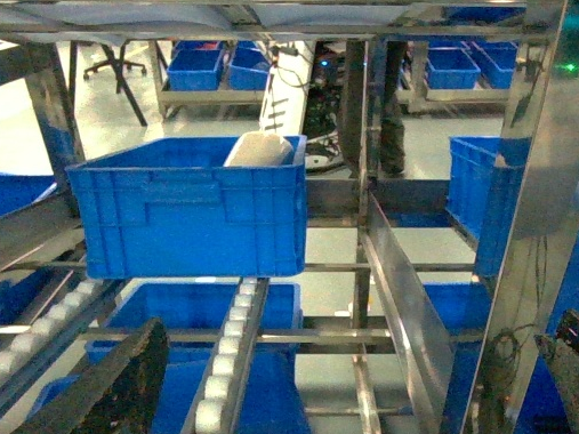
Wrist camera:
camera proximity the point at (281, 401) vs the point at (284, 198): point at (284, 198)
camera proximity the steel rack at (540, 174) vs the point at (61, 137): steel rack at (540, 174)
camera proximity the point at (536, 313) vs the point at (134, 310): point at (536, 313)
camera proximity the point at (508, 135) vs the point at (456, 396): point at (508, 135)
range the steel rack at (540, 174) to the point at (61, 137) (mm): 979
